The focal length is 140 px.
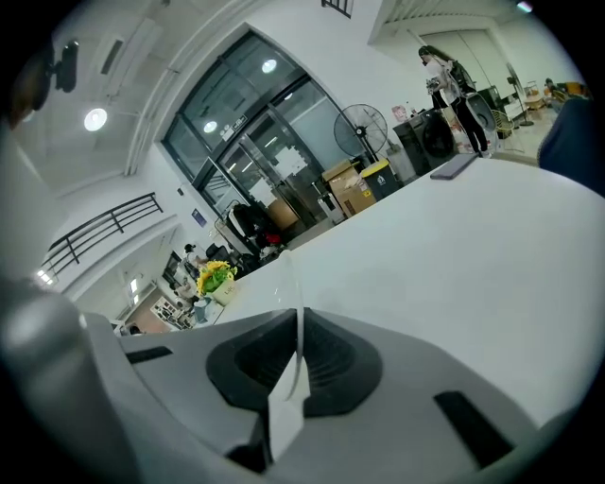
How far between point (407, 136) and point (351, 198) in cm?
121.5

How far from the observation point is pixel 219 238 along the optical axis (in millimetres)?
3273

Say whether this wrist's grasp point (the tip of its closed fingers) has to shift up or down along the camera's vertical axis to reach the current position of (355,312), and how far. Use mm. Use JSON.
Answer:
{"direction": "down", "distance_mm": 53}

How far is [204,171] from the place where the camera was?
278.1 cm

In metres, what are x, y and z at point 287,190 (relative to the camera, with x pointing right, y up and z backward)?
(-0.309, 1.016, -2.872)

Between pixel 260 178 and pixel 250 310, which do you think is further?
pixel 260 178

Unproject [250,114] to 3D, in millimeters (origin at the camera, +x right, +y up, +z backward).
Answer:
(-996, 2399, -2141)

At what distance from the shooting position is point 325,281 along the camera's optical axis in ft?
0.951

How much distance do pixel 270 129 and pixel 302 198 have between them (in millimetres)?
1521

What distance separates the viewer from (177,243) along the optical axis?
364.1 centimetres

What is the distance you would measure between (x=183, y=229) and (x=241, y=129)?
3029mm

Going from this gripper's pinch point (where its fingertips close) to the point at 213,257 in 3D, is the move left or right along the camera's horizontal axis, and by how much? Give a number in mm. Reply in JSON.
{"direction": "left", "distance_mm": 1710}

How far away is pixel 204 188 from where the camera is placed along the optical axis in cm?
311.2

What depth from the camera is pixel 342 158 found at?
8.025 ft

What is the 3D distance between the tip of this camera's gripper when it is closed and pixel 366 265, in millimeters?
189

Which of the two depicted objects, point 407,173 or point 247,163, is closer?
point 407,173

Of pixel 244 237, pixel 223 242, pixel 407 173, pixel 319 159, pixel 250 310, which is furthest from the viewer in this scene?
pixel 223 242

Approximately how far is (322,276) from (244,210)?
2841 millimetres

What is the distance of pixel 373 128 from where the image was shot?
1.788m

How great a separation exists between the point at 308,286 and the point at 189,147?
14.501ft

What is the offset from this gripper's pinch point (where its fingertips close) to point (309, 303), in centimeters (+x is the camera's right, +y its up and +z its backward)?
(2.0, -7.3, -15.8)

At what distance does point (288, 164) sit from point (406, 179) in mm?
2142

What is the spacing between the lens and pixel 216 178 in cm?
295.3

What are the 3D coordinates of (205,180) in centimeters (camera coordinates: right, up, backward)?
(-237.9, 145.2, -295.9)

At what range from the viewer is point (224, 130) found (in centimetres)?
232.3

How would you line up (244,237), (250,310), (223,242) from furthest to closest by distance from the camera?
(223,242), (244,237), (250,310)

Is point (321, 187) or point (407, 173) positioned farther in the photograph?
point (321, 187)
